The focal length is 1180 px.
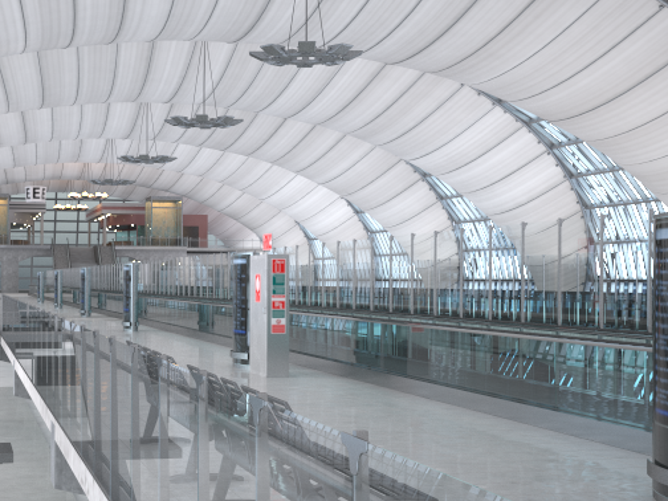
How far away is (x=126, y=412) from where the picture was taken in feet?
22.1

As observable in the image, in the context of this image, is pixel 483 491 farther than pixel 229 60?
No

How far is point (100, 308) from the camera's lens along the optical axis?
4895 centimetres

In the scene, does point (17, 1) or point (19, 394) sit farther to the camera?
point (17, 1)

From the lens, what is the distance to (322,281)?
78.7ft

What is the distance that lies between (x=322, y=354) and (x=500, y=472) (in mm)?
10061

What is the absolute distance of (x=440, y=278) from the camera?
18314 millimetres

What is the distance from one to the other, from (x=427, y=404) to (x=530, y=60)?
3922cm

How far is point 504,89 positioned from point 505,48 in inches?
168

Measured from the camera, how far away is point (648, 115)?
52645 mm

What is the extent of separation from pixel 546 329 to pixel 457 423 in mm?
2935

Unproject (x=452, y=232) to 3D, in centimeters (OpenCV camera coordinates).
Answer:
(176, -26, 1790)

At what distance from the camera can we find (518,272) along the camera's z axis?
15.8m

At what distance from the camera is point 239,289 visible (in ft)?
62.6

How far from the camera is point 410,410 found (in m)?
13.2

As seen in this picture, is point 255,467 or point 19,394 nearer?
point 255,467

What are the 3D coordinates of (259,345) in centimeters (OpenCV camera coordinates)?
(-113, 143, 1770)

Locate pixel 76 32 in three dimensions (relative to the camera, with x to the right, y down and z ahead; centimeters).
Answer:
(-1041, -882, 4690)

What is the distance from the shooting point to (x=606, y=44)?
1949 inches

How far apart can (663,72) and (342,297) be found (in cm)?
3168

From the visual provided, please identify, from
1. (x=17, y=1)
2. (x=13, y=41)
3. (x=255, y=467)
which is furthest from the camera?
(x=13, y=41)

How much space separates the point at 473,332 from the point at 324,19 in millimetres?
36780

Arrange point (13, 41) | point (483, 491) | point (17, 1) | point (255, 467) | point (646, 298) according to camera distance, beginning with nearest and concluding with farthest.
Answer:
point (483, 491)
point (255, 467)
point (646, 298)
point (17, 1)
point (13, 41)
